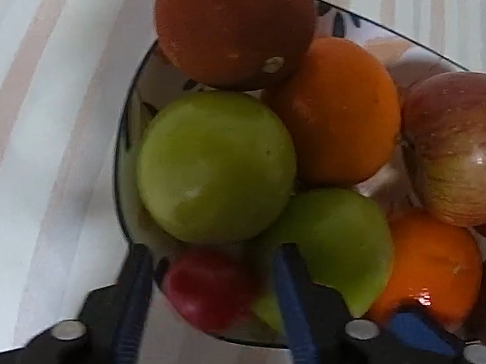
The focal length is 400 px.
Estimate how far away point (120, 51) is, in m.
0.178
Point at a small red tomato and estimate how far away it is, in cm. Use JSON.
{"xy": [209, 289], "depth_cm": 12.5}
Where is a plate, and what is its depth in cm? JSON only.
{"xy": [125, 124], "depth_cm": 14.5}
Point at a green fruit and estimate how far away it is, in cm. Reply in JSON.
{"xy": [216, 166], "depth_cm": 11.6}
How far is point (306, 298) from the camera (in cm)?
8.9
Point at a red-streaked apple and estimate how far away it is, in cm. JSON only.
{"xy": [473, 147], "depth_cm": 12.0}
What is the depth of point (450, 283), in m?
0.139
